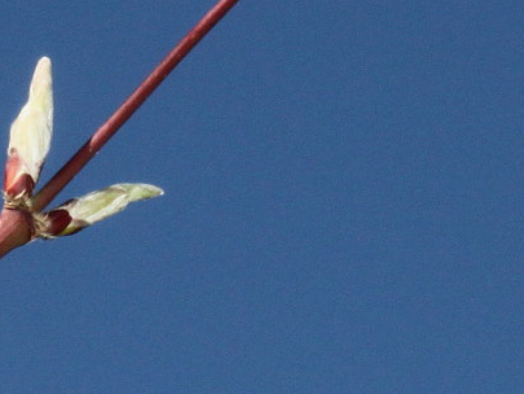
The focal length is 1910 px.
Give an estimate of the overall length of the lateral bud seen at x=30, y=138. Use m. I make the lateral bud seen at x=30, y=138 about 0.017 m.
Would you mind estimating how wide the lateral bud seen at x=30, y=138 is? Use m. roughly 0.005 m
